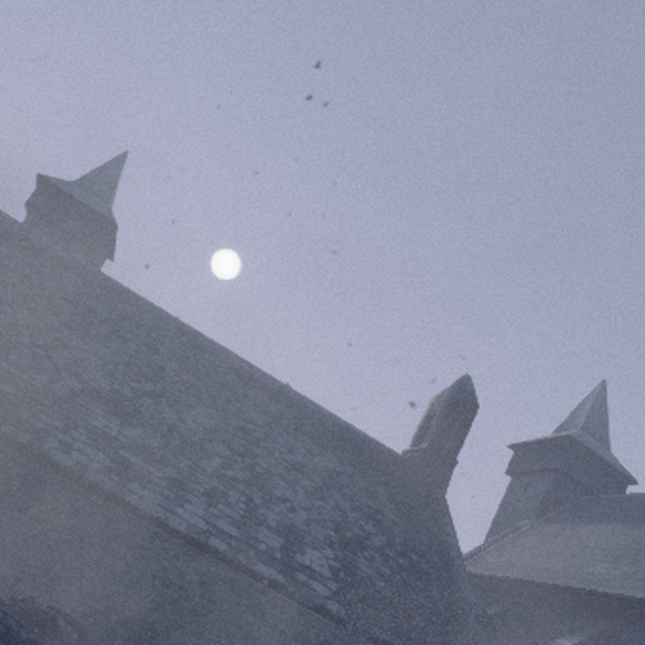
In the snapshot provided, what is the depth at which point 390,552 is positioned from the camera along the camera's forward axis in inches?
625

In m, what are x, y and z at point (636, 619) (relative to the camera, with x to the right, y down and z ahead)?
(8.74, 8.29, 16.15)

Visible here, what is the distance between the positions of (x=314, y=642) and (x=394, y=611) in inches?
82.3

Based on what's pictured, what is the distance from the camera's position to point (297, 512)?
14960 mm

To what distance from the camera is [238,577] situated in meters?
12.3

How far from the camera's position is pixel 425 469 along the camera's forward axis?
20.7 meters

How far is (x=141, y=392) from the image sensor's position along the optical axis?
15.5 metres

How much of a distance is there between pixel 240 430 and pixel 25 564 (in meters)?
6.85

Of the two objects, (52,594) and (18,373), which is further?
(18,373)

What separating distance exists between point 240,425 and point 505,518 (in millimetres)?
17732

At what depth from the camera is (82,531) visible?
38.0 ft

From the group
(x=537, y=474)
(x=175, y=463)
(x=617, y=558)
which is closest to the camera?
(x=175, y=463)

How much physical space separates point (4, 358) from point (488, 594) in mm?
18783

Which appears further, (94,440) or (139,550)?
(94,440)

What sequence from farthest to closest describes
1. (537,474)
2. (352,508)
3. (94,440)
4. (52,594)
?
(537,474) > (352,508) > (94,440) > (52,594)

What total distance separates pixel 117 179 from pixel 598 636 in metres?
30.9

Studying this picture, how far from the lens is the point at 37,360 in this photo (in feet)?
46.3

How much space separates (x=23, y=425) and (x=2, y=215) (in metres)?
9.83

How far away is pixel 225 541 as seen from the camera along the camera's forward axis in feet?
41.1

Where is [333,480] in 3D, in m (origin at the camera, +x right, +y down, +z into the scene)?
(0.33, 4.68, 17.33)

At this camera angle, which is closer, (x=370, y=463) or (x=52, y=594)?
(x=52, y=594)

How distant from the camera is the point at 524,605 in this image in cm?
2017

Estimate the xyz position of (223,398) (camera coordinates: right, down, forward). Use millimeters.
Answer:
(-2923, 2317, 17659)
